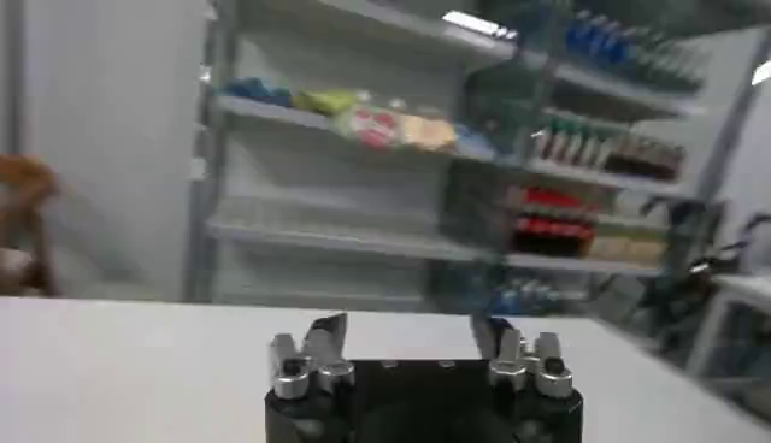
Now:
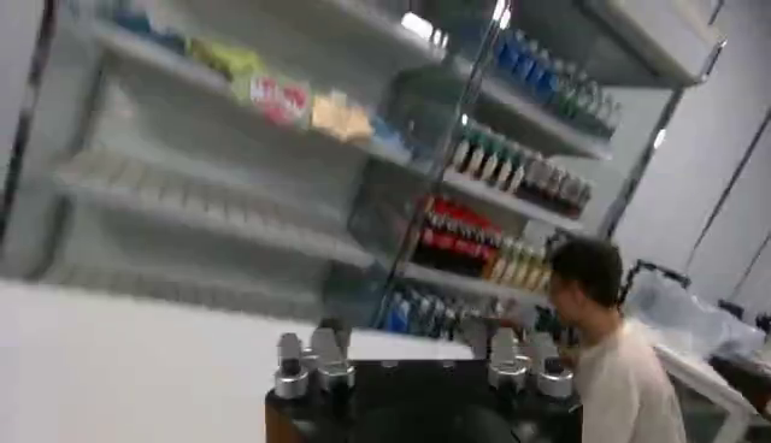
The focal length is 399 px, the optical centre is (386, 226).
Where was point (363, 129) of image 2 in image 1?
[449, 137]
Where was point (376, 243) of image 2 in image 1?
[473, 238]
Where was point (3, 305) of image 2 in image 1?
[259, 321]
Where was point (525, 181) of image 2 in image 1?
[611, 154]
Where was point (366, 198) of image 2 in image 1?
[456, 197]
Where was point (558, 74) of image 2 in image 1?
[631, 41]
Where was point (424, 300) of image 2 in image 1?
[524, 286]
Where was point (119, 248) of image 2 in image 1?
[256, 275]
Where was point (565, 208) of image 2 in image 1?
[657, 173]
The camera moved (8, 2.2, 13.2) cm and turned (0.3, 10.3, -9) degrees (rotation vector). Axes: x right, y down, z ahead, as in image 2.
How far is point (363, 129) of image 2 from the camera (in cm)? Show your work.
Same point in image 1: (449, 137)
Lens distortion: small
Without the rotation = (449, 137) rotated by (-0.3, -10.3, 9) degrees = (390, 146)
Disparity in x = 390 - 363 = 27 px
Pixels from centre = 390 - 386 = 4 px
Depth = (focal length * move right - pixels from centre * move ahead) / disparity = (399 * 8 - 4 * 13.2) / 27 = (3192 - 52.8) / 27 = 3139.2 / 27 = 116.3 cm
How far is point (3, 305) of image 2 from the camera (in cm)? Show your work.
Same point in image 1: (259, 321)
Lens distortion: small
Without the rotation = (259, 321) rotated by (-0.3, -10.3, 9) degrees = (159, 302)
Disparity in x = 159 - 3 = 156 px
Pixels from centre = 159 - 386 = -227 px
Depth = (focal length * move right - pixels from centre * move ahead) / disparity = (399 * 8 - (-227) * 13.2) / 156 = (3192 - (-2996.4)) / 156 = 6188.4 / 156 = 39.7 cm
